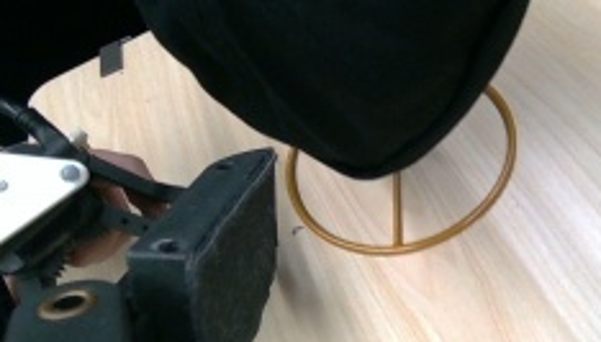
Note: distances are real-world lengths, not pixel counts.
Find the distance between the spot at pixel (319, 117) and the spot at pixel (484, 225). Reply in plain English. roughly 156 mm
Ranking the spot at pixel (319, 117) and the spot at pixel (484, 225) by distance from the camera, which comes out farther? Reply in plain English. It would be the spot at pixel (484, 225).
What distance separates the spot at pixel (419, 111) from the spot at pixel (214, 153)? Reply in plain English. They're about 249 mm apart.
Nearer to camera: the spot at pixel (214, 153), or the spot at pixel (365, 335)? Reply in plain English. Should be the spot at pixel (365, 335).
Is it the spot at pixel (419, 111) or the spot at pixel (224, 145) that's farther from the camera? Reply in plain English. The spot at pixel (224, 145) is further.
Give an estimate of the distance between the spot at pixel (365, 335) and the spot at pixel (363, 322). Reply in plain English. The distance is about 8 mm.
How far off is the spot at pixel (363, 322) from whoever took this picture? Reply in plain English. 320 mm from the camera.
